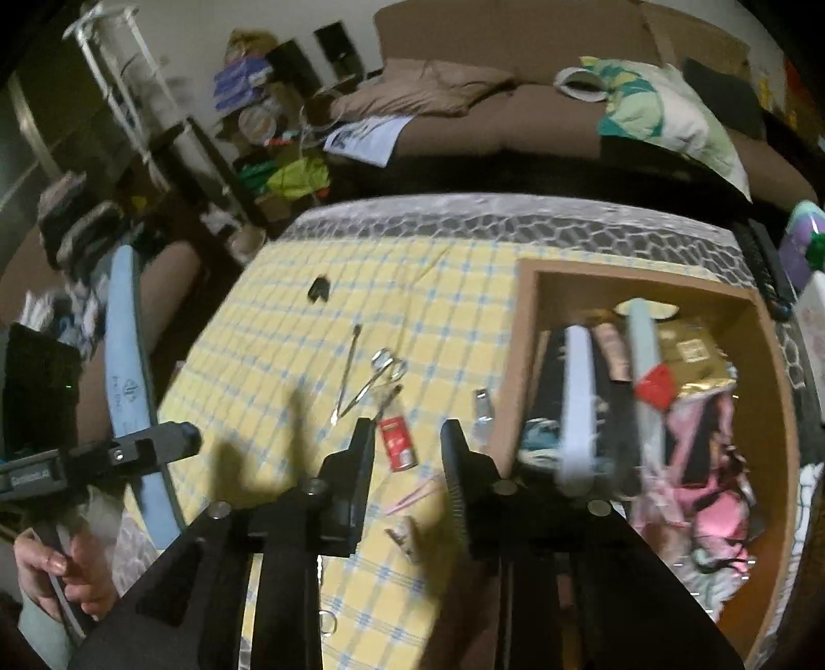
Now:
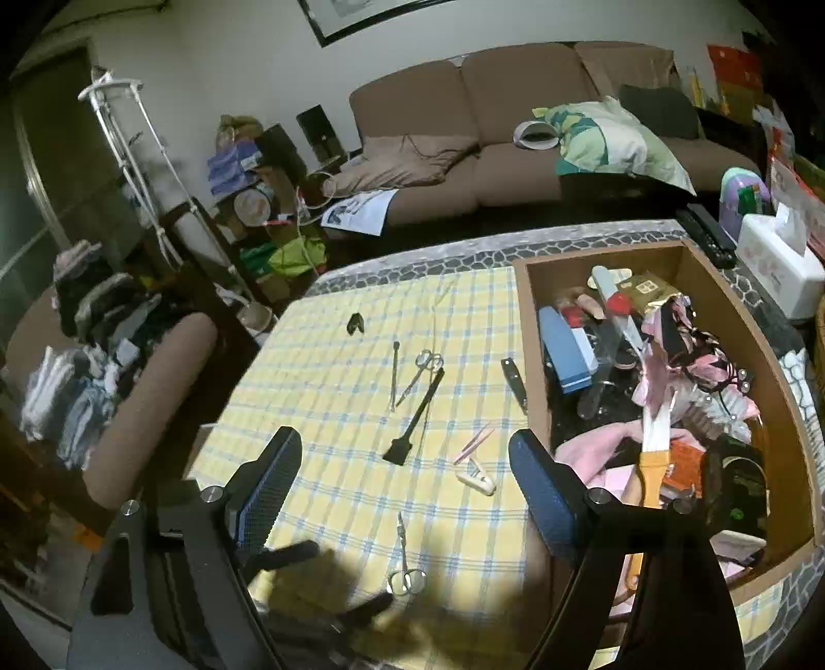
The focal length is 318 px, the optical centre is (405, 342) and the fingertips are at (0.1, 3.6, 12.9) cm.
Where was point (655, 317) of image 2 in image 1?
[692, 411]
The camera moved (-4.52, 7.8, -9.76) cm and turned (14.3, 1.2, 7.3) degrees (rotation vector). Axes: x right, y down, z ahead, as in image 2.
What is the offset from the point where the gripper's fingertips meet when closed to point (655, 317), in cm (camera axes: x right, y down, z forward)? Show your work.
Same point in image 1: (692, 411)
Lens distortion: too large to triangulate
Depth by eye ≈ 22.6 cm
Right of the camera ≈ 23.1 cm
Down from the camera ≈ -2.3 cm
Offset = (right, down, depth) - fingertips = (23.1, -2.3, 22.6) - (0.1, 3.6, 12.9) = (23.0, -5.9, 9.7) cm
If I closed now, would that point be between the fingertips? no
